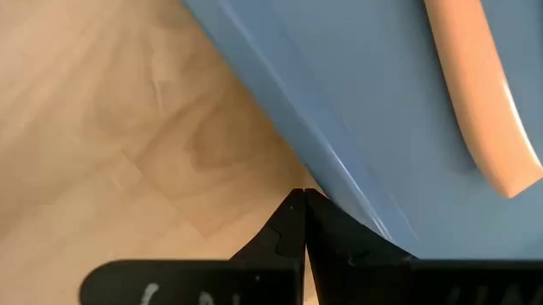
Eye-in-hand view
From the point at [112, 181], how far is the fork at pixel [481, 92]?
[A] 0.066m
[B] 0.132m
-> B
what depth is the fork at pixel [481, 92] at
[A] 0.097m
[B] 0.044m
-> A
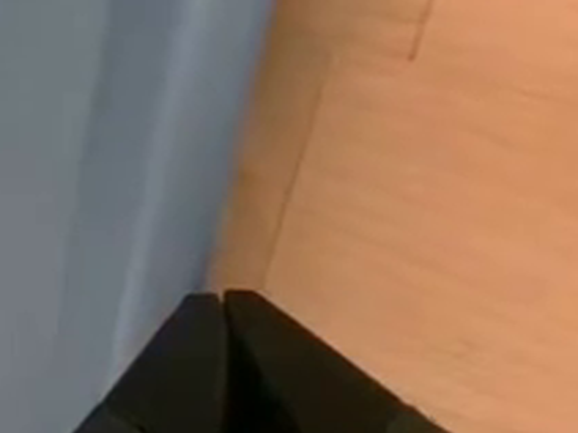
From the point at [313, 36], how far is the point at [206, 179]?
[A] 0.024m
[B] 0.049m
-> A
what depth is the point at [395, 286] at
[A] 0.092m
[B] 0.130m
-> B
